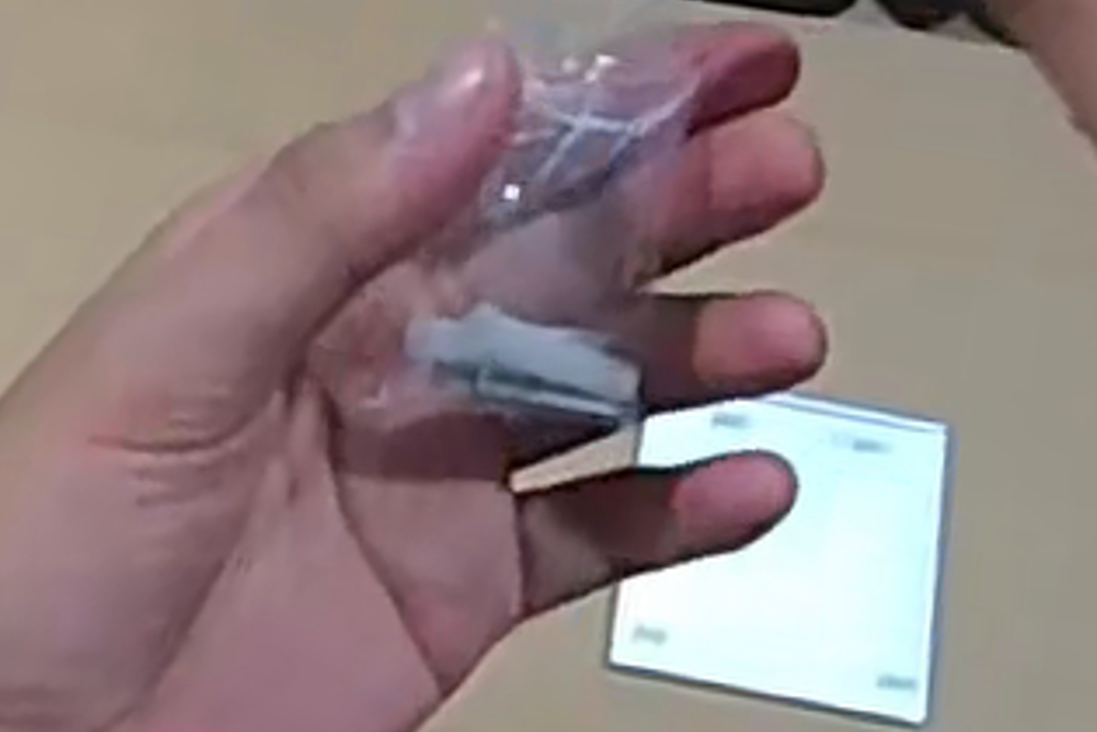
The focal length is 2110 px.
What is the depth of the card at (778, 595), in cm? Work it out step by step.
Edge pixels: (613, 599), (939, 599)
Actual size ≈ 9.2 cm
Size in the image = 939 - 613 = 326 px
Distance from the camera = focal length · actual size / size in the image = 2110 · 9.2 / 326 = 59.5 cm
